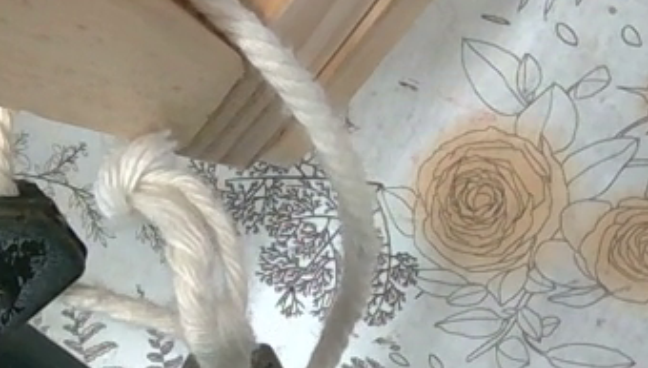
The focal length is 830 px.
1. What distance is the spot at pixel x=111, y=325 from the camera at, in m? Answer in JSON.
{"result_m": 0.266}
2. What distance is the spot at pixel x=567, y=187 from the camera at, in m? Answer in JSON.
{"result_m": 0.221}
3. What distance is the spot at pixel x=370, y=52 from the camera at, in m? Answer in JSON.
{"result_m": 0.147}
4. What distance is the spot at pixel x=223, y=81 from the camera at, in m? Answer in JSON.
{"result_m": 0.116}
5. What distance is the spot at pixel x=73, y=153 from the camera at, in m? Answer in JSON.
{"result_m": 0.278}
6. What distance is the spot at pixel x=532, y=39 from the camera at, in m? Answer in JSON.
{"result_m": 0.228}
